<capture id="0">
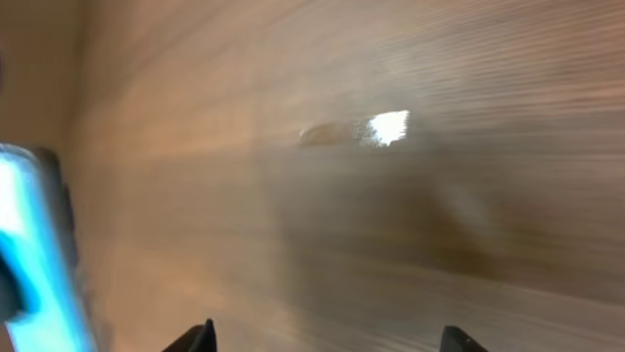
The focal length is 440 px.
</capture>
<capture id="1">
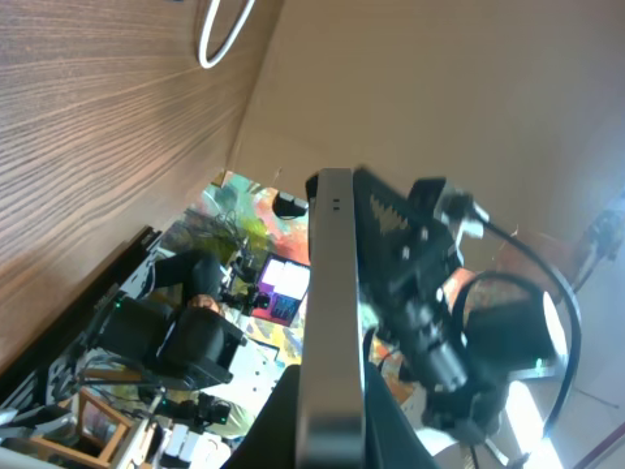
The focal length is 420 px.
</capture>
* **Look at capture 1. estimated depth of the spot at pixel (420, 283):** 29.3 centimeters
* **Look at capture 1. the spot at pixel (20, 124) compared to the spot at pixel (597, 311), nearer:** The spot at pixel (20, 124)
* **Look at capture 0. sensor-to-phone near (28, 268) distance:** 14.0 centimeters
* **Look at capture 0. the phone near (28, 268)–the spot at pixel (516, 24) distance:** 23.6 centimeters
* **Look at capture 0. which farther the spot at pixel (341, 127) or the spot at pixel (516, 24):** The spot at pixel (341, 127)
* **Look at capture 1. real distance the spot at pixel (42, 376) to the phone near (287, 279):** 207.5 centimeters
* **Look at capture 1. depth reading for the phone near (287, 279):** 245.0 centimeters
